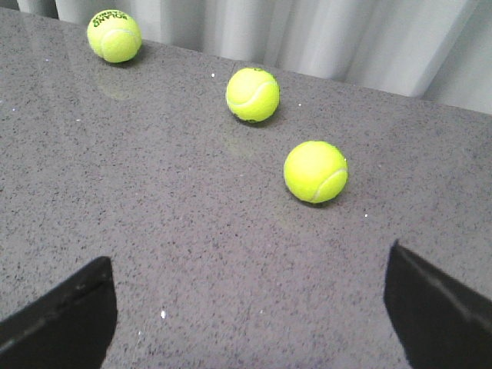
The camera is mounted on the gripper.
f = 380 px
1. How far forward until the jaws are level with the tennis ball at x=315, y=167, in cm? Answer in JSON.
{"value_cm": 26.4}
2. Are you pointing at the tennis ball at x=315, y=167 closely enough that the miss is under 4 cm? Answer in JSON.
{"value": false}
